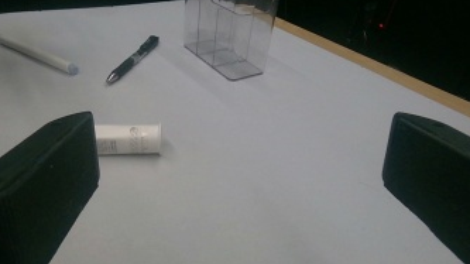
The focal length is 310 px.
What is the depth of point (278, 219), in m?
0.220
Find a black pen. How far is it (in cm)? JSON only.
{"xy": [150, 44], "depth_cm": 44.2}
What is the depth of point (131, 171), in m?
0.246
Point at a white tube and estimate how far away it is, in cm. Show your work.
Pixel: (120, 139)
Opposite edges: (127, 126), (128, 153)
Size in pixels = sqrt((128 - 127)^2 + (153 - 126)^2) = 27 px
True size ≈ 2.2 cm
Distance from the camera = focal length * true size / size in pixels = 310 * 2.2 / 27 = 25.3 cm
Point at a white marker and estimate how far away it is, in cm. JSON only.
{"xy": [62, 64], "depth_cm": 36.6}
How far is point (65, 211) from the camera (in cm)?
7.4
